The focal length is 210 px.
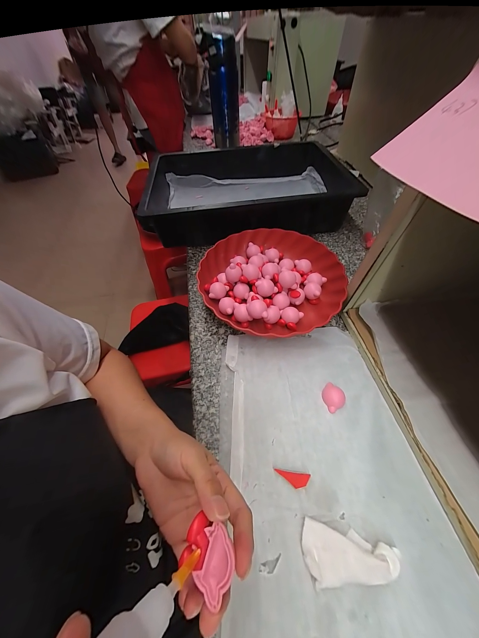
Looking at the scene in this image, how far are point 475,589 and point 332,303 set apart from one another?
12.21 inches

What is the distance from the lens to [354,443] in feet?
0.822

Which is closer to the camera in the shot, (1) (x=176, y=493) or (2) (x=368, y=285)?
(1) (x=176, y=493)

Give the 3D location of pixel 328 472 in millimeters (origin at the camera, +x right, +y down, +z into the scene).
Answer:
(98, 171, 233)

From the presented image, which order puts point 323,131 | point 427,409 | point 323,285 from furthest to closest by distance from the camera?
1. point 323,131
2. point 323,285
3. point 427,409

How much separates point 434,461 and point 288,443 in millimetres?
151

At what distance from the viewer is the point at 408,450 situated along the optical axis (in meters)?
0.245

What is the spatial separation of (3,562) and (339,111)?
57.12 inches

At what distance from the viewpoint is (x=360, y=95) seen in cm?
66.4

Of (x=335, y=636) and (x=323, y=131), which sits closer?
(x=335, y=636)

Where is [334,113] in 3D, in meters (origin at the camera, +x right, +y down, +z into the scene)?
(0.430, -0.928, 0.947)

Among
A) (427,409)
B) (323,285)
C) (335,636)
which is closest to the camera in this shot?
(335,636)

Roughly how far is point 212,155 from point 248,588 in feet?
2.602

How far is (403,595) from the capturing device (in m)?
0.183

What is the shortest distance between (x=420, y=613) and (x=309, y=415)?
16.8cm

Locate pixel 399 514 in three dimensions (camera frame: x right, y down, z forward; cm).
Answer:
(16.1, 19.7, 21.1)

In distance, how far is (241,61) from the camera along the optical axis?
1243mm

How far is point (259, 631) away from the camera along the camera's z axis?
0.175m

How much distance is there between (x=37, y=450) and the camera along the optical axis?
0.512 feet

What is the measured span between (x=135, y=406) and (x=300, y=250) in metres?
0.383

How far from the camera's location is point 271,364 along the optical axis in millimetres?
305

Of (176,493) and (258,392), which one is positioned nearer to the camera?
(176,493)

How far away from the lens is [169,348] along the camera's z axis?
0.627m
